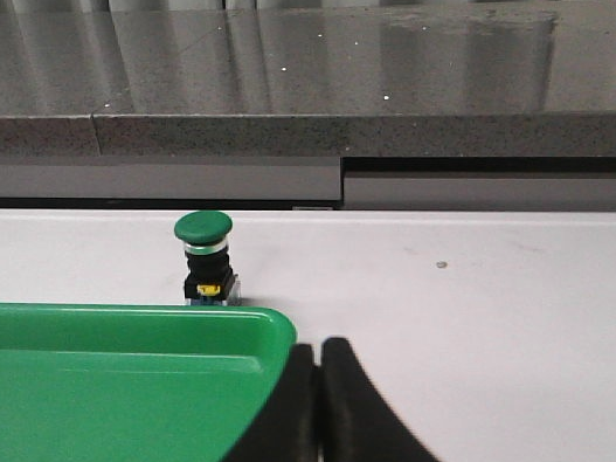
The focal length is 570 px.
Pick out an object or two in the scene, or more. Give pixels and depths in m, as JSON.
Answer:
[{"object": "green button", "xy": [205, 261], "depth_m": 0.379}]

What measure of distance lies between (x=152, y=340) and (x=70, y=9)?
848 millimetres

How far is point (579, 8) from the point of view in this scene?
2.919 feet

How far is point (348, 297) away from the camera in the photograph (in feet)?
1.419

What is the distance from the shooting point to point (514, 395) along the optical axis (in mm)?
340

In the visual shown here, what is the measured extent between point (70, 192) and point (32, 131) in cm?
7.0

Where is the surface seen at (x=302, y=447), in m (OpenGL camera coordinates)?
(-0.001, -0.028, -0.076)

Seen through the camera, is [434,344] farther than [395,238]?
No

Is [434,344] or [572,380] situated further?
[434,344]

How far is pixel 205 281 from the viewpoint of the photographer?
38.5cm

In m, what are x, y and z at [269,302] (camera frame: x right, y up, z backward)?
(-0.029, -0.053, -0.431)

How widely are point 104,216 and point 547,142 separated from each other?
0.412 m

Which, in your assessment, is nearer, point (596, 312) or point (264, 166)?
point (596, 312)

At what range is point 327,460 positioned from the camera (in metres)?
0.092

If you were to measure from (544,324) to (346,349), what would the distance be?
0.328 metres

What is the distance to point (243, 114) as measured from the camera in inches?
20.14

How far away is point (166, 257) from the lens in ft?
1.624

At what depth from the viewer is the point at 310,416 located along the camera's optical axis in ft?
0.277
